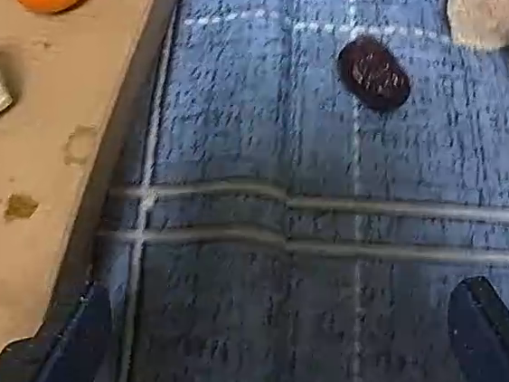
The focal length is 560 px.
Q1. In which direction, leftward or rightward from the camera, would a sideways sweep of the pale chunk at pixel 483,4 bring it into contact with the worktop at pixel 328,205?
A1. leftward

Q2. Slicing the image top to bottom at a point between the worktop at pixel 328,205 and the pale chunk at pixel 483,4, would the pale chunk at pixel 483,4 be in the right or left half?
A2. right

Q3. Suppose the image is a map with north at the bottom. Is the pale chunk at pixel 483,4 north of the worktop at pixel 328,205?
A3. no

